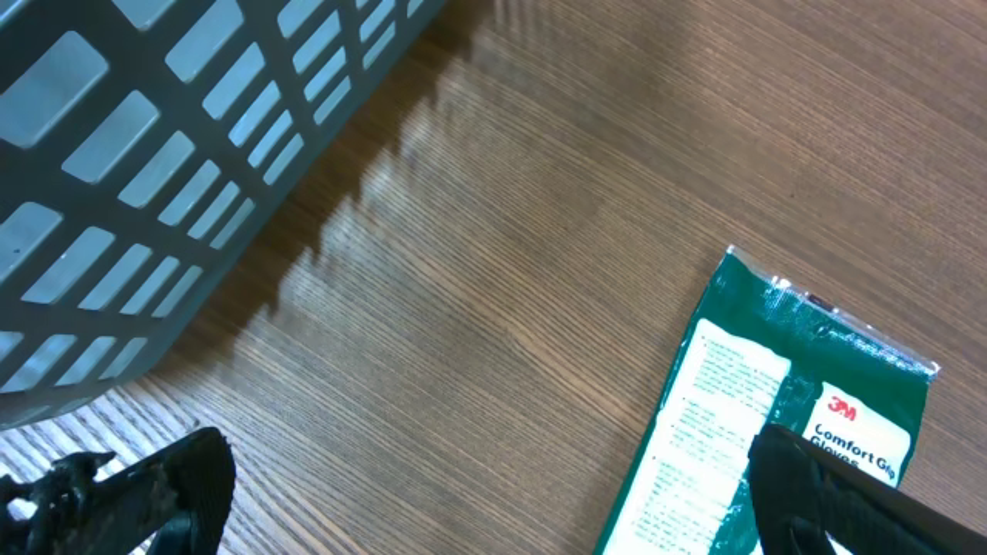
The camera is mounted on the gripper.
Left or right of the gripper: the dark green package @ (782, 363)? Easy: right.
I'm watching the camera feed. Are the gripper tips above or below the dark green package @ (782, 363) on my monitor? The gripper tips appear below the dark green package @ (782, 363) in the image.
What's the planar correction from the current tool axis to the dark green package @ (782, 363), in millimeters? Move the gripper 154 mm right and 86 mm down.
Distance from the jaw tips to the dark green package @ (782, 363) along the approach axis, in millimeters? Around 149 mm to go.
